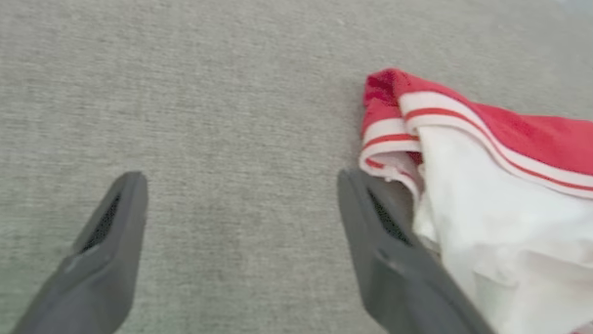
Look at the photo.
distance camera to point column 277, row 67 - 21.1 centimeters
point column 89, row 65 → point column 475, row 9 length - 27.9 centimeters
point column 494, row 286 depth value - 16.3 centimeters
